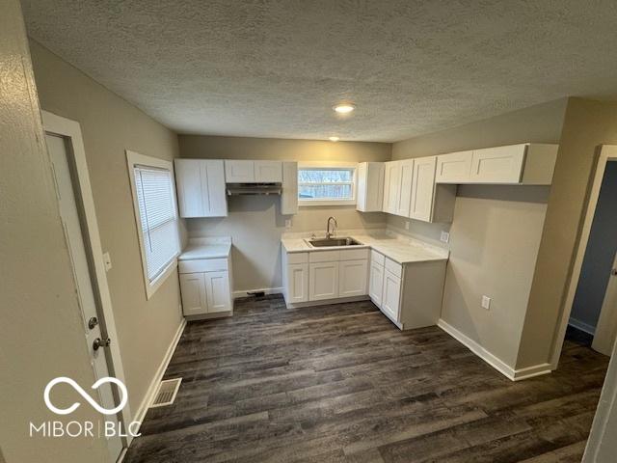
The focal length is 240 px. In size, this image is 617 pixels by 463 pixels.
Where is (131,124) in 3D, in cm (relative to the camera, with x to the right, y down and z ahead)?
(-147, -88, 201)

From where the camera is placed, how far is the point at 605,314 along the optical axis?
260 cm

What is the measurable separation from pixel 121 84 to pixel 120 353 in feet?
5.98

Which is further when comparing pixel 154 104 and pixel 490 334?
pixel 490 334

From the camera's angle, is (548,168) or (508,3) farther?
(548,168)

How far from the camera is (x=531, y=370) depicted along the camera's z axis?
2.33 m

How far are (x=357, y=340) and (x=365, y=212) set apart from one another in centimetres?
210

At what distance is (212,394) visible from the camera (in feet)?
6.95

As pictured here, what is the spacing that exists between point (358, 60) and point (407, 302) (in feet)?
8.69

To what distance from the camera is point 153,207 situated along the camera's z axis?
97.0 inches

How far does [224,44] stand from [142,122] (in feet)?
5.03

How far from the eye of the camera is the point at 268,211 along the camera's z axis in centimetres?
377

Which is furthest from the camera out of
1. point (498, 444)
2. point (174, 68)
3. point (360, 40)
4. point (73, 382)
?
point (498, 444)

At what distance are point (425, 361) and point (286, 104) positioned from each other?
9.31 ft

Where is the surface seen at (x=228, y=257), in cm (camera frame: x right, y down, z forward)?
(-106, 34, 324)

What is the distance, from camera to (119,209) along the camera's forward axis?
177 centimetres

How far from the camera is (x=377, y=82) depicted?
1.59m

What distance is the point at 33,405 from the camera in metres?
0.47

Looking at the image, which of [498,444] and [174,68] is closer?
[174,68]

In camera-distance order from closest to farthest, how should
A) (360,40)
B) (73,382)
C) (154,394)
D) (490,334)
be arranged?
1. (73,382)
2. (360,40)
3. (154,394)
4. (490,334)

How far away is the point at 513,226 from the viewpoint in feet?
7.33

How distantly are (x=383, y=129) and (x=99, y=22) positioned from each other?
2711mm

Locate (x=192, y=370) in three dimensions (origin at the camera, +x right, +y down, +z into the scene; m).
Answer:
(-1.15, 1.38, 2.39)
